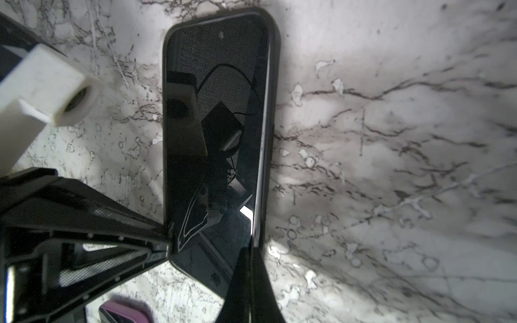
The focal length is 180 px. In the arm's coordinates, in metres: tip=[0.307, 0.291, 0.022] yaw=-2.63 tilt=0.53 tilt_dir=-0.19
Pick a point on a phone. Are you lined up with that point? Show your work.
Phone: at (221, 51)
Where the gripper would land: (258, 243)
Error right in the image ≈ -0.021 m
Error up in the image ≈ 0.104 m
Image right, in the arm's axes = (cos(yaw), sin(yaw)) = (cos(-2.63), sin(-2.63)) = (-0.872, -0.490)
Image up, in the arm's axes = (-sin(yaw), cos(yaw)) = (0.490, -0.872)
Move = error right × image right + error up × image up = -0.021 × (-0.872, -0.490) + 0.104 × (0.490, -0.872) = (0.069, -0.080) m
New position = tip + move = (0.307, 0.291) + (0.069, -0.080) = (0.376, 0.211) m
Distance to move = √(0.069² + (-0.080)²) = 0.106 m
Lined up (within 0.02 m)? 0.106 ≥ 0.02, so no
